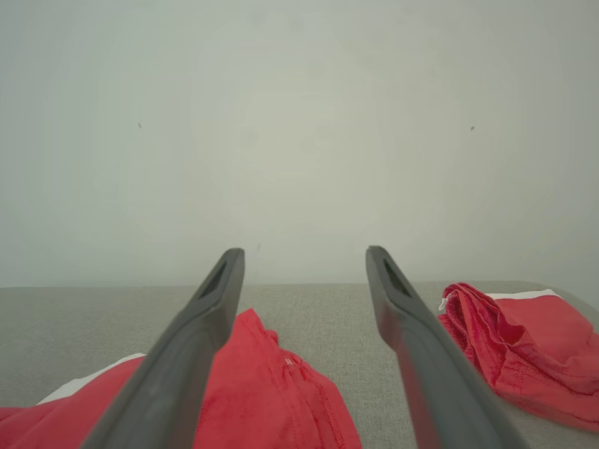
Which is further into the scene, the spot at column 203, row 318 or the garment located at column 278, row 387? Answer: The garment located at column 278, row 387 lies farther out.
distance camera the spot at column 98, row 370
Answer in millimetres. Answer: 299 millimetres, roughly.
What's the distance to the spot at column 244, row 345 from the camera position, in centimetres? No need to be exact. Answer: Its depth is about 29 centimetres.
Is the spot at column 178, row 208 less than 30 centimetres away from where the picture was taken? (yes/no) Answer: No
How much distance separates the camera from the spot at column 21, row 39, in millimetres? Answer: 554 millimetres or so.
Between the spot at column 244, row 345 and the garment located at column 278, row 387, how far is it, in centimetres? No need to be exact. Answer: The distance is about 6 centimetres.
